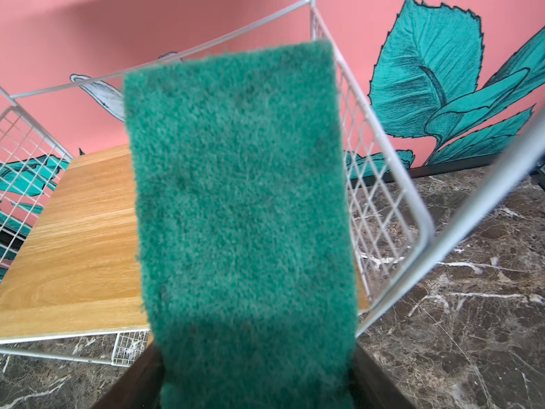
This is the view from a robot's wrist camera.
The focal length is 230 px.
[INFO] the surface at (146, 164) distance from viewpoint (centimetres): 7
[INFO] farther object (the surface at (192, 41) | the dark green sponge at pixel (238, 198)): surface at (192, 41)
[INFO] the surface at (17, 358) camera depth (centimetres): 38
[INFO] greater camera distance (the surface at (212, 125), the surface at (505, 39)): surface at (505, 39)
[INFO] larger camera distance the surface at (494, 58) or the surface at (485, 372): surface at (494, 58)
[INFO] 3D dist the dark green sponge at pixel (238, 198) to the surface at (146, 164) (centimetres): 3
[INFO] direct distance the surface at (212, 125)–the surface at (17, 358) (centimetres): 63
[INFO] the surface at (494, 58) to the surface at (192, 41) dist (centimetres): 42
